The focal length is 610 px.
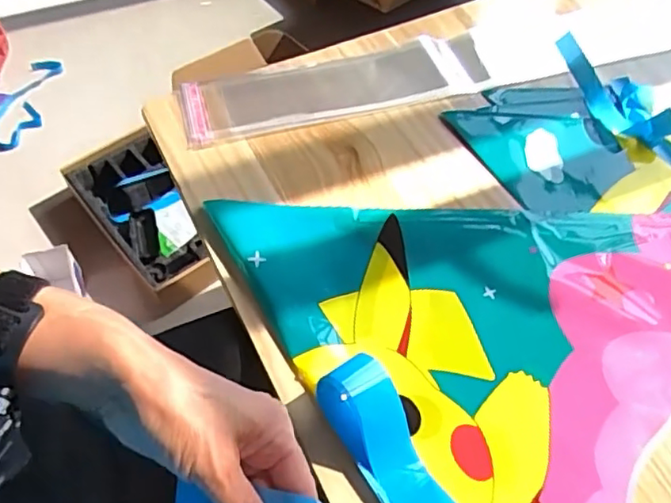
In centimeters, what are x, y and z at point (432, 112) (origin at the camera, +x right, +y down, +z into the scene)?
(11.1, -16.1, 69.9)

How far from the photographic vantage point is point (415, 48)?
2.413 feet

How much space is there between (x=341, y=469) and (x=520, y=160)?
1.226 ft

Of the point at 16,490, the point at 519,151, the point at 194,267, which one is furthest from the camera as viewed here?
the point at 194,267

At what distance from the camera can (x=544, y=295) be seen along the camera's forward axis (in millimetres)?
566

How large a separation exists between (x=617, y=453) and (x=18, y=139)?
4.406ft

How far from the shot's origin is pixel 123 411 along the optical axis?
0.991 ft

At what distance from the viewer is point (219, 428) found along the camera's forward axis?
0.295 meters

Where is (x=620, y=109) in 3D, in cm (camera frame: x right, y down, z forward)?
(32.8, -16.3, 70.0)

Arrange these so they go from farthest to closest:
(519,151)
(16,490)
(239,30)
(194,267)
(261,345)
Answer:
(239,30) > (194,267) > (519,151) > (261,345) > (16,490)

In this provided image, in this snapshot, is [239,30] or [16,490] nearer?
[16,490]

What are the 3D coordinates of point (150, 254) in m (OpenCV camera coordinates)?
(-0.352, 0.005, 1.158)

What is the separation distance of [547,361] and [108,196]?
955 mm

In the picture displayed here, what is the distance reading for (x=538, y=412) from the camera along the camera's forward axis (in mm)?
510

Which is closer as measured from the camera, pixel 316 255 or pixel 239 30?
pixel 316 255

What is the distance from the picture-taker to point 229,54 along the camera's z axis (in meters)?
1.232

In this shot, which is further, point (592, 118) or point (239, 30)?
point (239, 30)

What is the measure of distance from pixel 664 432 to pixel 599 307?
118 mm

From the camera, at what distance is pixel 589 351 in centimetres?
53.9

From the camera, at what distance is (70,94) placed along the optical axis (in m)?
1.471

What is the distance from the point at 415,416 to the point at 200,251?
710 millimetres

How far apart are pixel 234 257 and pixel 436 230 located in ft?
0.645

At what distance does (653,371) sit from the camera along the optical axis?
20.85 inches
